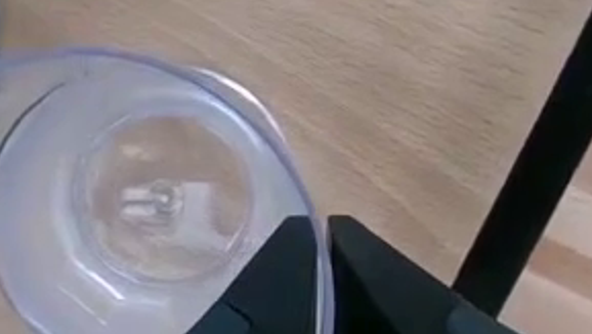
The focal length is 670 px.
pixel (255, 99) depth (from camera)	176 mm
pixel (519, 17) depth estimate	161 mm
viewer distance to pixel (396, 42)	167 mm
